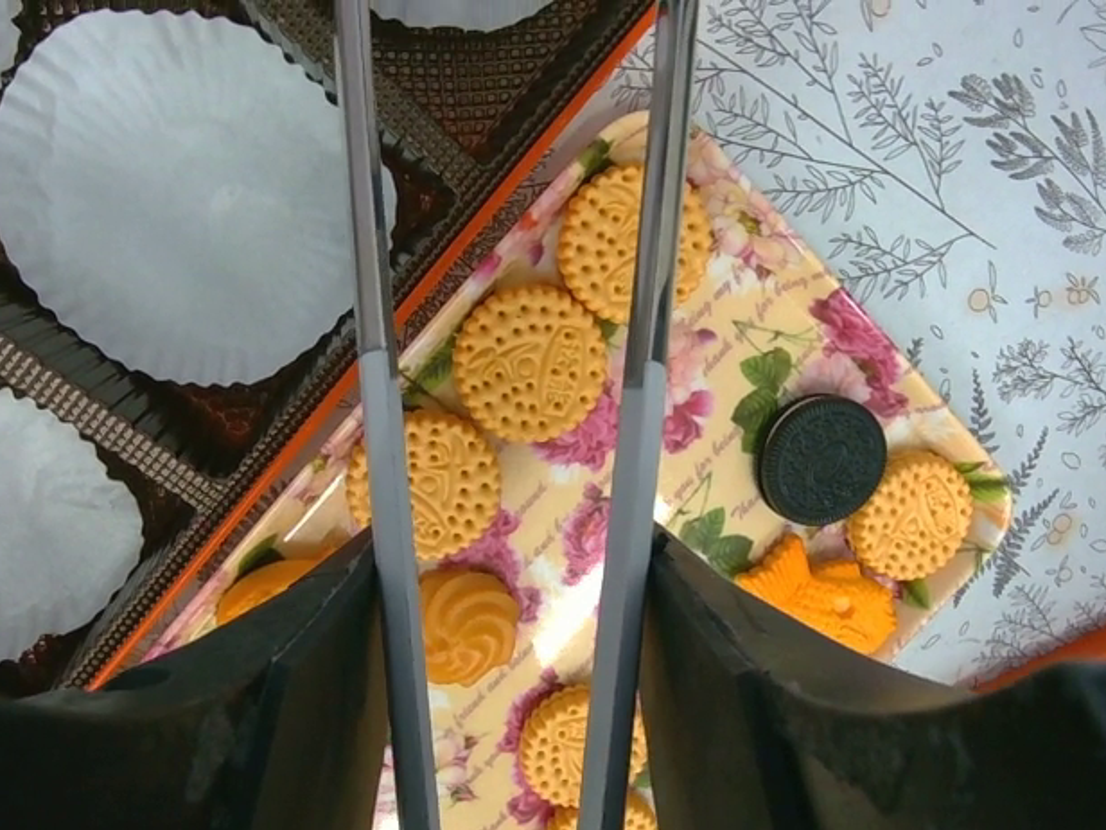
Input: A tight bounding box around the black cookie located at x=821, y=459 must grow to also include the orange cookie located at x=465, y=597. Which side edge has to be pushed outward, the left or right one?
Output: Left
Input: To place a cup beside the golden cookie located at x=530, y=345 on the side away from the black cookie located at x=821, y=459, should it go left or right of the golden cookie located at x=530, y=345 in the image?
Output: Left
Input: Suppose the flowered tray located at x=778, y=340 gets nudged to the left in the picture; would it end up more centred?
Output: Yes
